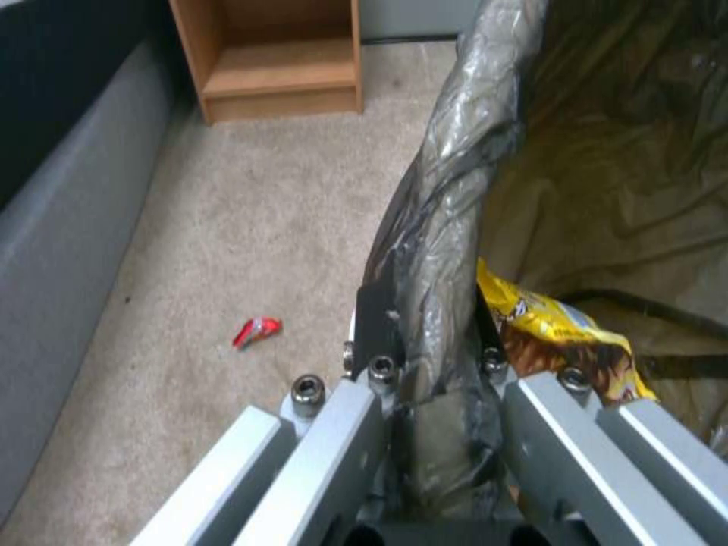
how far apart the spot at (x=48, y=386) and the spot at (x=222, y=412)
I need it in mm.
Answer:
Close to 232 mm.
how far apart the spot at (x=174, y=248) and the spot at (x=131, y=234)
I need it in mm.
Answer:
Close to 99 mm.
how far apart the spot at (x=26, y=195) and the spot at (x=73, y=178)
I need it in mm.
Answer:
Close to 70 mm.
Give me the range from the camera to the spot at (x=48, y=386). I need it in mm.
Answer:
Around 504 mm.
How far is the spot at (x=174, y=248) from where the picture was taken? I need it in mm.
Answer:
That's 699 mm.
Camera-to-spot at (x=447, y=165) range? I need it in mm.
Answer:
Around 122 mm.
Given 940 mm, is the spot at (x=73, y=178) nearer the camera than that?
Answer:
Yes
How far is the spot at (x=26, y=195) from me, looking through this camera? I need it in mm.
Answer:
The camera is 485 mm from the spot at (x=26, y=195).
